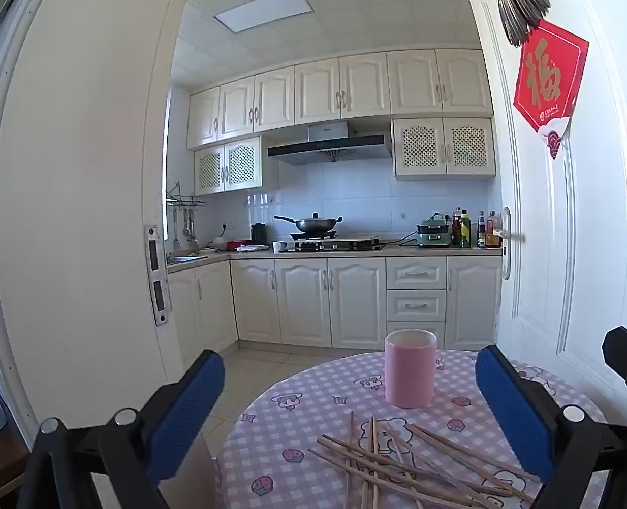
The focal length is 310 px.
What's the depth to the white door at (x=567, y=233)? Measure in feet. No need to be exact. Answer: about 2 feet
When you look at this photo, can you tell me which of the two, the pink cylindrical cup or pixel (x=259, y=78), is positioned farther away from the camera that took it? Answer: pixel (x=259, y=78)
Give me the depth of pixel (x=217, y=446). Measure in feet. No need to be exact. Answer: about 4 feet
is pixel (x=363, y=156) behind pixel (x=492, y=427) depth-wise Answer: yes
